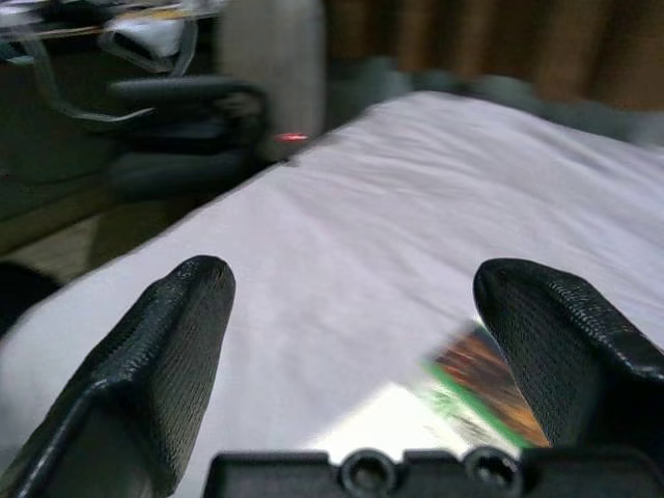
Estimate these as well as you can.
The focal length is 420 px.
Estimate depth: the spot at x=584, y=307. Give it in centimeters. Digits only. 7.0
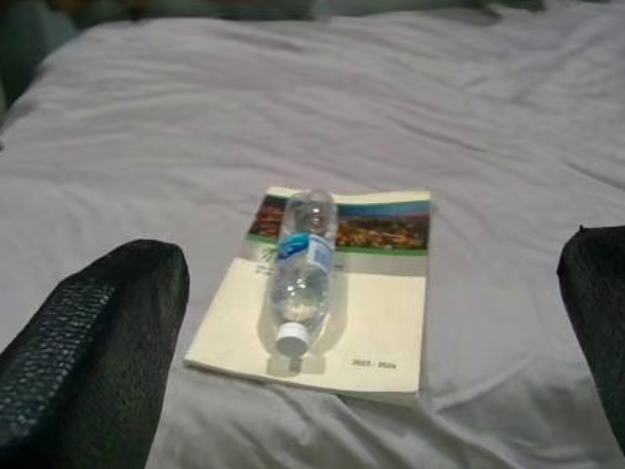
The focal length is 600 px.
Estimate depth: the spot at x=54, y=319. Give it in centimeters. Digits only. 7.0
